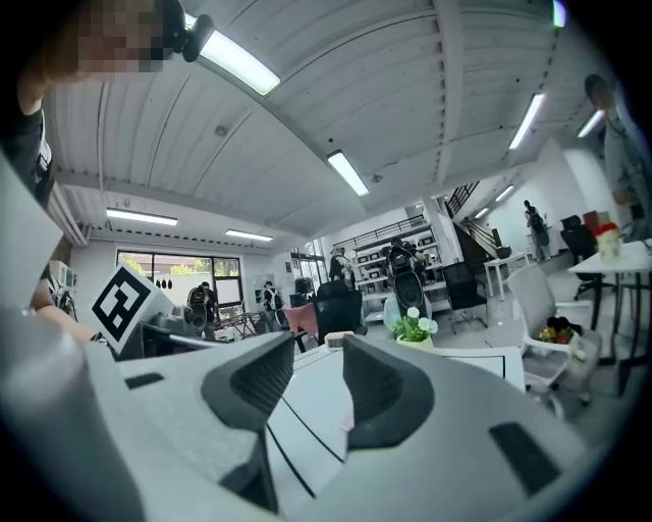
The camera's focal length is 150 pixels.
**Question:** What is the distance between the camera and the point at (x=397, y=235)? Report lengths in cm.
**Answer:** 304.4

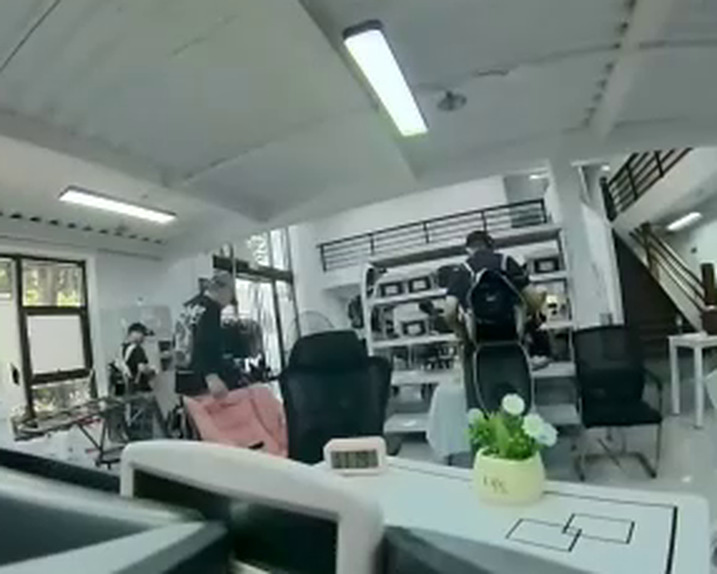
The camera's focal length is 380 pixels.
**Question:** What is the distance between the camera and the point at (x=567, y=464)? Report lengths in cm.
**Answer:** 237.5

